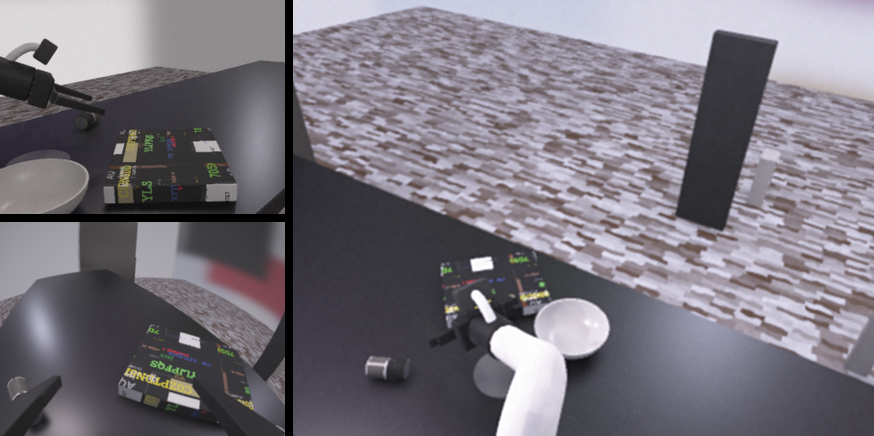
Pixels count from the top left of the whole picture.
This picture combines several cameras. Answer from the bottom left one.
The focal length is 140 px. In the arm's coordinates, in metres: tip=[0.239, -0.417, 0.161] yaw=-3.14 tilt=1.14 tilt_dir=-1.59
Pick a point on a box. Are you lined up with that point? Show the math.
Box: at (176, 369)
Spot straight below the gripper: (124, 421)
Error right in the picture: about 0.072 m
Error up in the picture: about 0.066 m
Picture right, in the arm's axes = (cos(yaw), sin(yaw)) = (cos(-3.14), sin(-3.14)) = (-1.000, -0.002)
Picture up, in the arm's axes = (-sin(yaw), cos(yaw)) = (0.002, -1.000)
Move = error right * picture right + error up * picture up = 0.072 * (-1.000, -0.002) + 0.066 * (0.002, -1.000) = (-0.072, -0.066) m
Target = tip + move = (0.239, -0.417) + (-0.072, -0.066) = (0.167, -0.483) m
Distance to move = sqrt((-0.072)^2 + (-0.066)^2) = 0.098 m
Lined up (within 0.02 m)? 0.098 >= 0.02, so no
